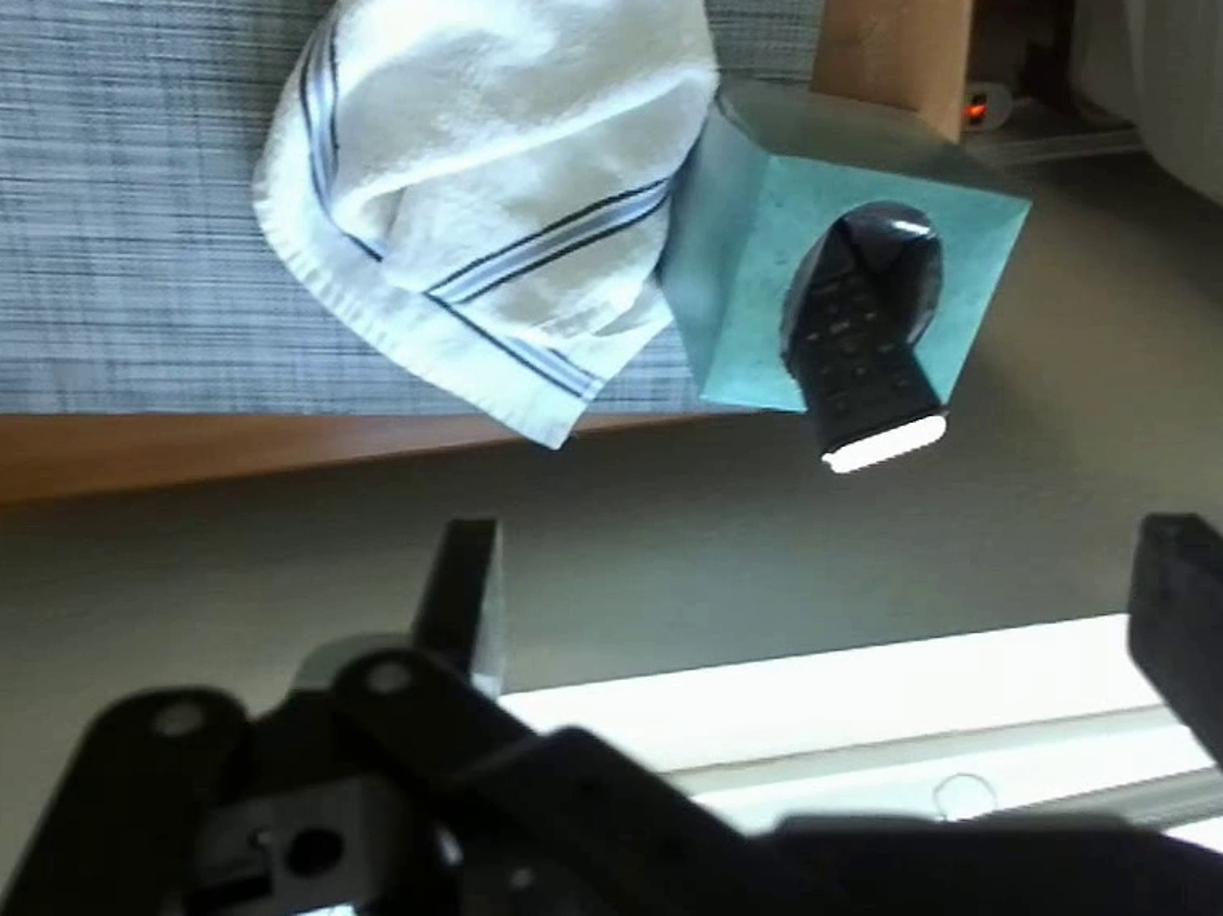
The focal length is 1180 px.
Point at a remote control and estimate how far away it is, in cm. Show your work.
Pixel: (865, 363)
Edge pixels: (813, 270), (894, 456)
Size in pixels = √((894 − 813)² + (456 − 270)²) = 203 px
Physical size ≈ 8.7 cm
Distance from the camera = focal length × physical size / size in pixels = 1180 × 8.7 / 203 = 50.6 cm
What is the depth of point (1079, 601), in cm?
65.5
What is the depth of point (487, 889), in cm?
9.5
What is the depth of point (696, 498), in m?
0.730
